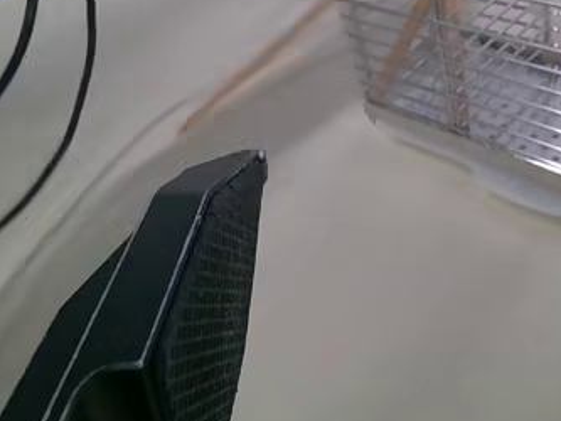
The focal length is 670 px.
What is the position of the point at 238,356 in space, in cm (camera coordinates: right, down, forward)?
(-0.5, 1.8, 8.6)

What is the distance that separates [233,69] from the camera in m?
0.460

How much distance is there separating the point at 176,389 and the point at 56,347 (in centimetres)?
1.2

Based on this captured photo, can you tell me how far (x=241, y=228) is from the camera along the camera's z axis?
89mm

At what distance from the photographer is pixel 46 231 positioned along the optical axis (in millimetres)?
391

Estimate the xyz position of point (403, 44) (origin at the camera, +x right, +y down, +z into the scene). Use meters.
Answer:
(0.061, -0.082, 0.318)

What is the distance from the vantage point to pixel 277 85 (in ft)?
1.417

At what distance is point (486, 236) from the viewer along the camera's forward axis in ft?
0.972

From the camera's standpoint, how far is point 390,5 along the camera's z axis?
0.994ft

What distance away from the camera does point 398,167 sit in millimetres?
344

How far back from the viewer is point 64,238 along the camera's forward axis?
0.382m

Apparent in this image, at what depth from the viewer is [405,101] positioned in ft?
1.161

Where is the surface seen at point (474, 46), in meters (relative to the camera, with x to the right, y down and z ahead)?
(0.088, -0.075, 0.291)

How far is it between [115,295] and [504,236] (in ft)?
0.833

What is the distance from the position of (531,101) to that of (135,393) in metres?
0.280

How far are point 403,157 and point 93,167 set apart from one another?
19.4 cm
